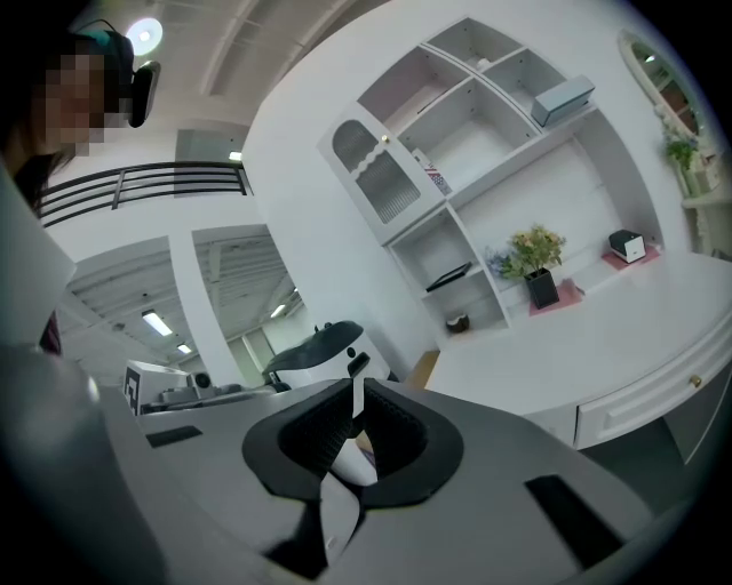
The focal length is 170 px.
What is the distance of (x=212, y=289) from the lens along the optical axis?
2156 millimetres

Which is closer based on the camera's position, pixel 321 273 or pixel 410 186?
pixel 410 186

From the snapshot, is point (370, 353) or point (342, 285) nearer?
point (370, 353)

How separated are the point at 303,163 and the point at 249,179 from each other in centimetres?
117.9

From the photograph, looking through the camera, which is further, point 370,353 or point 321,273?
point 321,273

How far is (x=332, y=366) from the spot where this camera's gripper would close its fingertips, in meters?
0.702

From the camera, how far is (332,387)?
0.309ft

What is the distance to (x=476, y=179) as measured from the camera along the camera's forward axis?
43.8cm

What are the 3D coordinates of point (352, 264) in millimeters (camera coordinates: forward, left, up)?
(1152, 82, 188)

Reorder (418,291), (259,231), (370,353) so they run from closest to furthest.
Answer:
(418,291)
(370,353)
(259,231)

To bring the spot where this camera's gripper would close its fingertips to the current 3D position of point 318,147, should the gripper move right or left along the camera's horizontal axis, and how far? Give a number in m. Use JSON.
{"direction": "left", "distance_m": 0.231}

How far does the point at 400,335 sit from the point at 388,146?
1.000 meters

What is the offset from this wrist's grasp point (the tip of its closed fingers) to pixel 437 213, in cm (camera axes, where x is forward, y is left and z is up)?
(43.9, -26.0, 33.0)

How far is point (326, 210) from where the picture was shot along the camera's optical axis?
1158 mm

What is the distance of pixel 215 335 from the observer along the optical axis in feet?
3.240

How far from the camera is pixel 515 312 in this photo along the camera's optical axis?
57.8 cm

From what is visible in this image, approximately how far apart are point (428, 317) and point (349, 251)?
2.304ft

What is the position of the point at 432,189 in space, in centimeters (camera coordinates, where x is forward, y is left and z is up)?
(51.2, -23.0, 35.0)

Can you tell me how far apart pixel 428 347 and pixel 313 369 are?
2.182 ft

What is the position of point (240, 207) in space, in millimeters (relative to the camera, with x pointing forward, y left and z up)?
(1502, 1327, 909)

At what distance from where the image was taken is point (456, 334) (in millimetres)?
705

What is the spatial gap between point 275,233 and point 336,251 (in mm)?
878

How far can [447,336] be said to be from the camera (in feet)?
2.324

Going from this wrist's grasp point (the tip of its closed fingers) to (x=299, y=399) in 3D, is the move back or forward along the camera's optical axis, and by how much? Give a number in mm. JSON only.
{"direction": "back", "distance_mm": 27}

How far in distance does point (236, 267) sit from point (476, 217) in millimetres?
2939

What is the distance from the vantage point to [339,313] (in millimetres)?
1359

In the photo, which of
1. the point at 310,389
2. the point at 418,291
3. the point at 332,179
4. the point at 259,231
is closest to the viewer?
the point at 310,389
